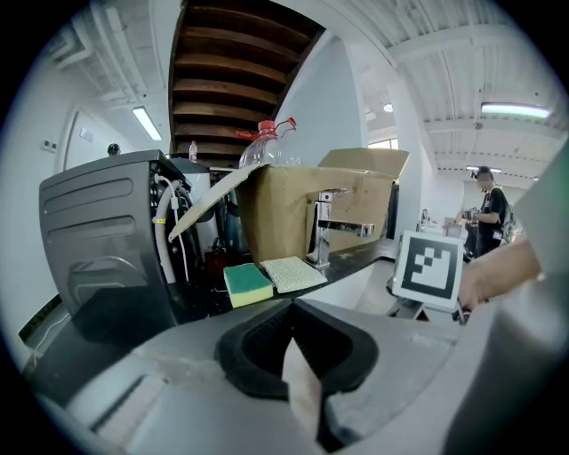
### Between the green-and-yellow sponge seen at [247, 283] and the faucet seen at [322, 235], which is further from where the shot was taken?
The faucet

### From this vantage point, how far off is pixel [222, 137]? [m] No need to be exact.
1.42 meters

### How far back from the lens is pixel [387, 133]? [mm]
2823 millimeters

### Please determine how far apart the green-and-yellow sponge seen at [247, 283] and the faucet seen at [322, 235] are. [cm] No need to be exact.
18 centimeters

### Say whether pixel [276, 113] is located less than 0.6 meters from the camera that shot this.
No

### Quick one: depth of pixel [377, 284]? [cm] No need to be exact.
34 centimeters

